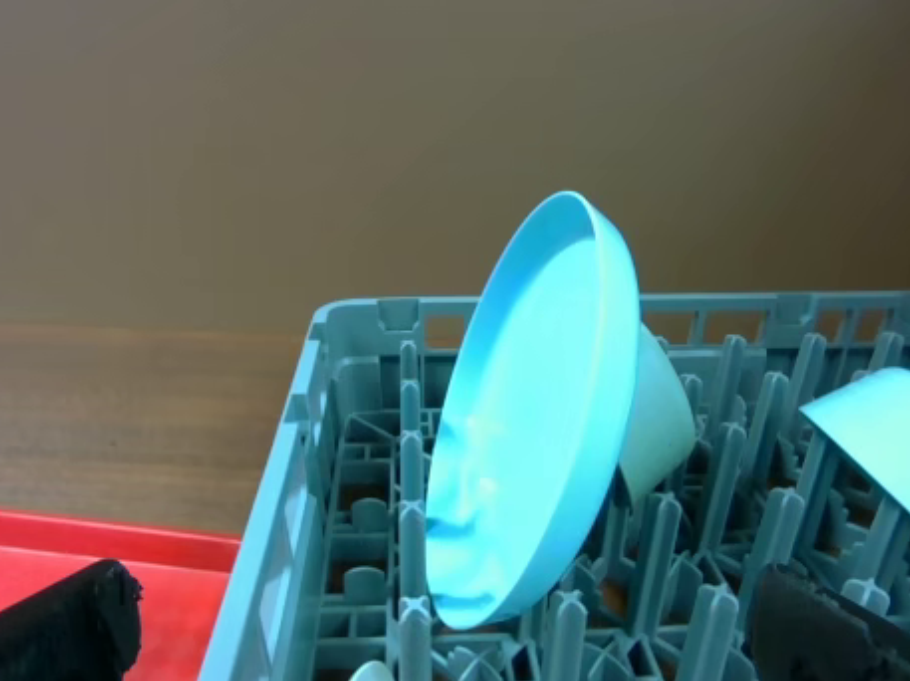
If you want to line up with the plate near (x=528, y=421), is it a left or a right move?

right

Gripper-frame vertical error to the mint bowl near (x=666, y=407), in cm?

You'd move 8.1 cm down.

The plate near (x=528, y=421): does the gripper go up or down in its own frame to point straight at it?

The gripper should go down.

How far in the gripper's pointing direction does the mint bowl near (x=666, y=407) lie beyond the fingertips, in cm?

20.4 cm ahead.

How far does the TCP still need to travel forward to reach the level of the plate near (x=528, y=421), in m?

That'd be 0.206 m.

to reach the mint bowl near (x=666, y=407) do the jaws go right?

Yes

